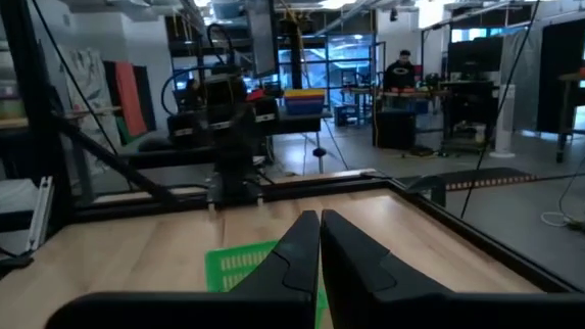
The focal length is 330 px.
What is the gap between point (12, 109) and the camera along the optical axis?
2228 mm

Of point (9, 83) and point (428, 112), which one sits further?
point (428, 112)

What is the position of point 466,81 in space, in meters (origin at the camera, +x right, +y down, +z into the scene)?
(2.261, -1.085, 4.342)

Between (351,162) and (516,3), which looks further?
(516,3)

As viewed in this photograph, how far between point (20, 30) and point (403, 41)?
19.204ft

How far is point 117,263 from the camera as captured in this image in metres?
0.52

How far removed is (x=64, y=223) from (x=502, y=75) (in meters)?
4.86

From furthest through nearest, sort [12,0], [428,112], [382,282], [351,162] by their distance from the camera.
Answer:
[428,112]
[351,162]
[12,0]
[382,282]

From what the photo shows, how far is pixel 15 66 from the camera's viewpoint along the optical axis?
60.9 cm

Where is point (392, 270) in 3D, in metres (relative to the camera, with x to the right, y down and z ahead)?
(0.020, 0.021, 0.066)

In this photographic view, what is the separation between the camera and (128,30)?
17.388ft

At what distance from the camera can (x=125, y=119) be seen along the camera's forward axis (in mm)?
4891

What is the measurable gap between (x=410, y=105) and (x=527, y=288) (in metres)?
5.04

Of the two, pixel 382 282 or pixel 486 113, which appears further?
pixel 486 113

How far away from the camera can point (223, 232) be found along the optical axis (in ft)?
2.01

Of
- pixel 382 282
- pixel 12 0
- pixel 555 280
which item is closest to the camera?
pixel 382 282

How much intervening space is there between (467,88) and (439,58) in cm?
130.8

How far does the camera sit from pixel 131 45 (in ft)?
17.50

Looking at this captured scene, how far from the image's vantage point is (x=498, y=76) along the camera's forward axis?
13.678 ft

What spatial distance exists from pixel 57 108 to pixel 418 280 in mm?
785

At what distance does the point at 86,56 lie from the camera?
4319 millimetres

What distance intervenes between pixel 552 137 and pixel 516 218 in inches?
128.49

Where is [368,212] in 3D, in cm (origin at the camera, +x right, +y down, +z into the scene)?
(15.2, 9.6, 67.1)
